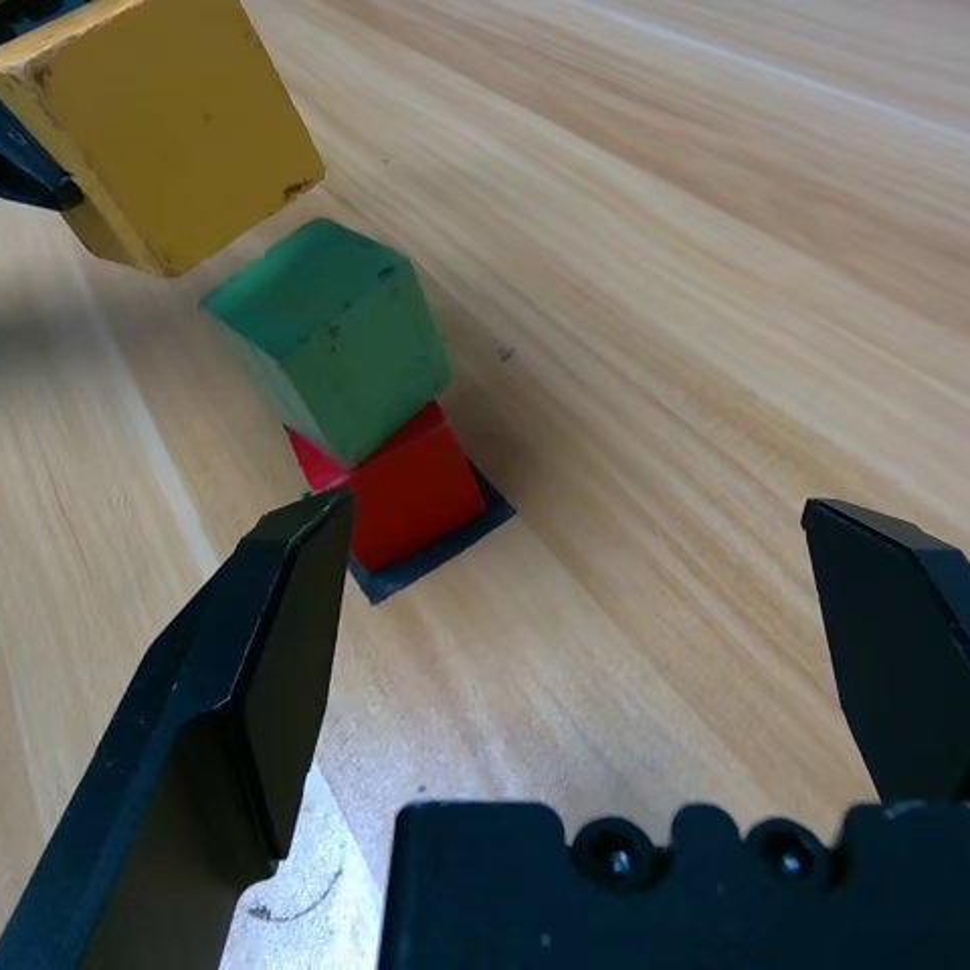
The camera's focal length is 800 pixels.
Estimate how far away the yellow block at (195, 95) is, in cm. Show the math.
True span ≈ 3.9 cm
Opposite edges: (70, 171), (266, 53)
Apparent span = √((266 - 70)² + (171 - 53)²) = 229 px
Distance from the camera = focal length · true span / apparent span = 800 · 3.9 / 229 = 13.6 cm
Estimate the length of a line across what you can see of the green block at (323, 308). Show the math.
True span ≈ 5.5 cm
Opposite edges: (276, 244), (406, 423)
Apparent span = √((406 - 276)² + (423 - 244)²) = 221 px
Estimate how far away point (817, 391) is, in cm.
23.4
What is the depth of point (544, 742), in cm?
18.8
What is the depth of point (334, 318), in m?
0.177
